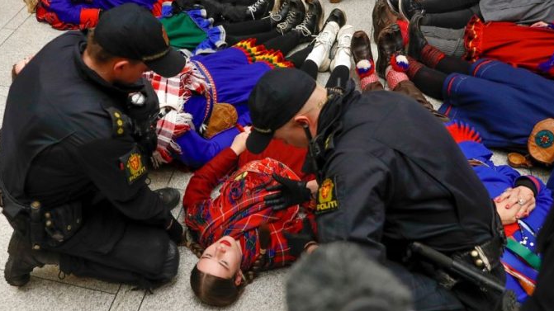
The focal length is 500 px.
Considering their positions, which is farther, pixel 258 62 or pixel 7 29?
pixel 7 29

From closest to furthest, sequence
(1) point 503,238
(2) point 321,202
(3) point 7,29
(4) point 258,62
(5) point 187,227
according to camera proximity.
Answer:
(2) point 321,202, (1) point 503,238, (5) point 187,227, (4) point 258,62, (3) point 7,29

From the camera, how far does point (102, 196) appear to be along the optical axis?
6.41ft

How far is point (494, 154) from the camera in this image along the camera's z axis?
2.66m

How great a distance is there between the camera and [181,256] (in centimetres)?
220

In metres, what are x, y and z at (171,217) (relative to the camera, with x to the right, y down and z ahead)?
(-0.45, 0.26, 2.12)

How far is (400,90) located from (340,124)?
4.45 feet

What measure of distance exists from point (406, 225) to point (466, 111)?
128cm

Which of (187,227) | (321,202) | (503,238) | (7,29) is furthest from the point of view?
(7,29)

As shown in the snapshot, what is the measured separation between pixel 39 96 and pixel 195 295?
101 cm

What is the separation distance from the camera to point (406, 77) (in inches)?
116

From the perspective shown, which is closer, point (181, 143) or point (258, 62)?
point (181, 143)

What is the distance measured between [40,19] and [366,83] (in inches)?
89.7

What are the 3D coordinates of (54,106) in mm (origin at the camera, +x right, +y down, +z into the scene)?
(-725, -158, 1564)

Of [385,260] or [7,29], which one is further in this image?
[7,29]

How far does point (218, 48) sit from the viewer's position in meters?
3.04

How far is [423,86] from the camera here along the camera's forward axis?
2.88 metres

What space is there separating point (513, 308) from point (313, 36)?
2.13 metres

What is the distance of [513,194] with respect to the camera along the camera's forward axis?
2081 millimetres

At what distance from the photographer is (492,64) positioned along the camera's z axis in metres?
2.76

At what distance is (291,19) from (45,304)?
2259 mm

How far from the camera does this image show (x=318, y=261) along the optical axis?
0.71 metres

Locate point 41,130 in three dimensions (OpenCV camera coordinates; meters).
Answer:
(-0.77, -0.08, 1.57)
